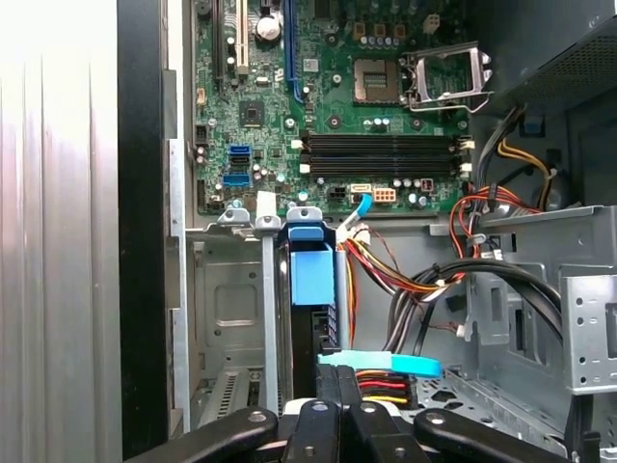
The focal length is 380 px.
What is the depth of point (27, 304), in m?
0.326
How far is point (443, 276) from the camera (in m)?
0.299
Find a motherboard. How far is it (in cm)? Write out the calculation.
Pixel: (307, 118)
Edge pixels: (196, 106), (464, 108)
Size in the image = √((464 - 196)² + (108 - 106)²) = 268 px
Real size ≈ 23.6 cm
Depth = focal length · real size / size in the image = 380 · 23.6 / 268 = 33.5 cm
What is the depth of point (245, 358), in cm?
33.6
